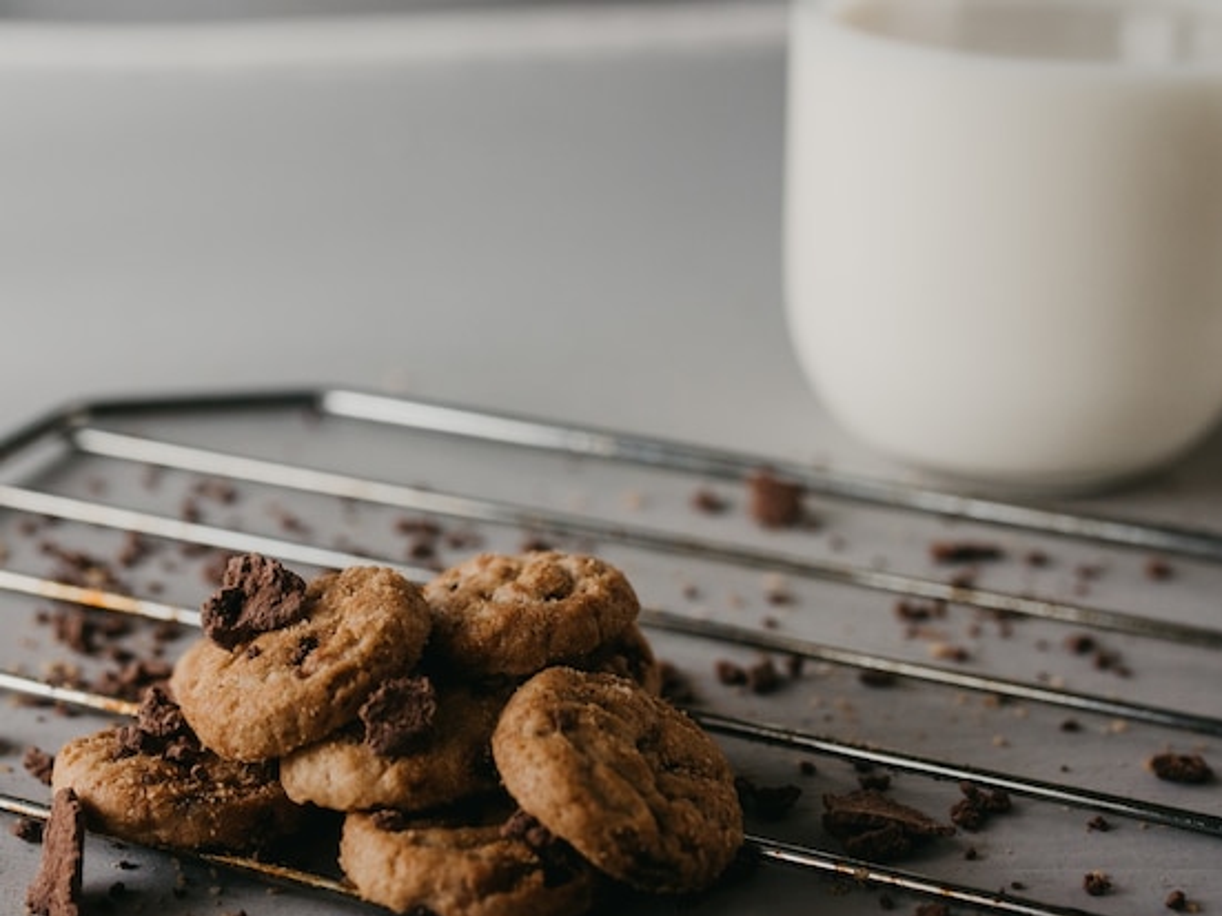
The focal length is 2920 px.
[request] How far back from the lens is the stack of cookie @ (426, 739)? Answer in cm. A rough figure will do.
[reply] 39 cm
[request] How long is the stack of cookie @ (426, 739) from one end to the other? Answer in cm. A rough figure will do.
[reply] 9 cm
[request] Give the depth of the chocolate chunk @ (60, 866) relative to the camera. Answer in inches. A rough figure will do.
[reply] 15 in
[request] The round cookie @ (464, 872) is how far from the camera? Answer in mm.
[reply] 375 mm
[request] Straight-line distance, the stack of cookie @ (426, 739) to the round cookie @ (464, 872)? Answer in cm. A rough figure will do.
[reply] 2 cm
